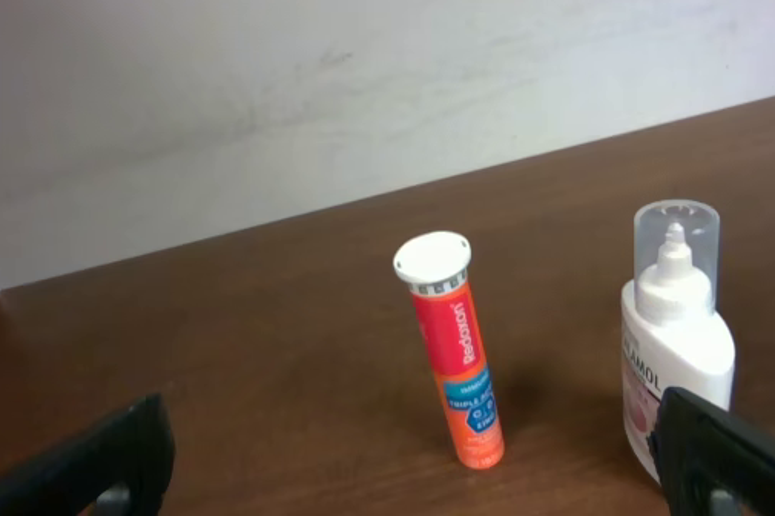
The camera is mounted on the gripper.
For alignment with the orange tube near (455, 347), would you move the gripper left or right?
right
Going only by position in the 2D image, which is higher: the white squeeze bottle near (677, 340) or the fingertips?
the white squeeze bottle near (677, 340)
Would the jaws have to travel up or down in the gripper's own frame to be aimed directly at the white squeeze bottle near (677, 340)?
down
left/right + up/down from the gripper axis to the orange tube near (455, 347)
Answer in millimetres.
right 18 millimeters, down 73 millimeters
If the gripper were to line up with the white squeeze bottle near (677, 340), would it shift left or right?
right
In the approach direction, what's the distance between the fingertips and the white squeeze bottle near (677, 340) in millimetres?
about 91 millimeters
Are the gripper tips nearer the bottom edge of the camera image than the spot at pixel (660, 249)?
yes
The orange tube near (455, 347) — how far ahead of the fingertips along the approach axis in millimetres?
about 114 millimeters
